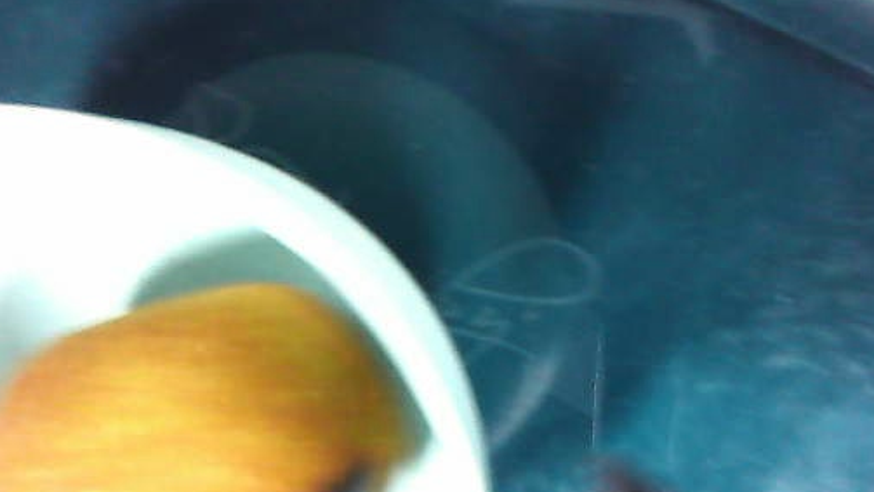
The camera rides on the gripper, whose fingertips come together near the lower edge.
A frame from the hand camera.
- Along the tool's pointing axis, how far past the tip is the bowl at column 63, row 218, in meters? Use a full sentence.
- In the gripper's forward direction, the gap from the tips to the bowl at column 63, row 218 measures 0.019 meters.
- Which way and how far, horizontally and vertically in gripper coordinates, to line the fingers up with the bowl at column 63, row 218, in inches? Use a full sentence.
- The gripper should go 2.7 inches to the left and 1.5 inches up.
